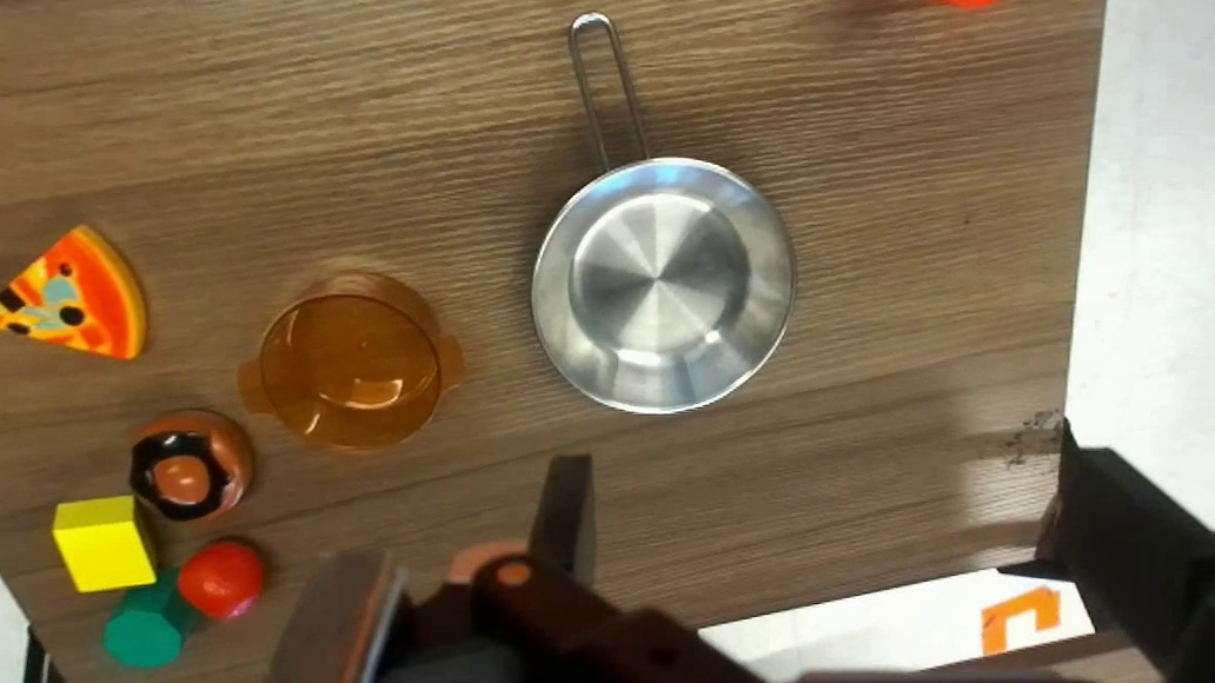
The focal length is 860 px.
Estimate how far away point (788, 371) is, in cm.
49.8
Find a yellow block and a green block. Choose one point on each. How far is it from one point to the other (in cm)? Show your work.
Yellow block: at (98, 536), depth ≈ 44.9 cm
Green block: at (151, 624), depth ≈ 46.5 cm
Difference across the image ≈ 5.3 cm
Depth difference = 46.5 - 44.9 = 1.6 cm
Distance = √(difference across the image² + depth difference²) = √(5.3² + 1.6²) = 5.5 cm
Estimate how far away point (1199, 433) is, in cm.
151.8
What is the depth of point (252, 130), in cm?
39.6
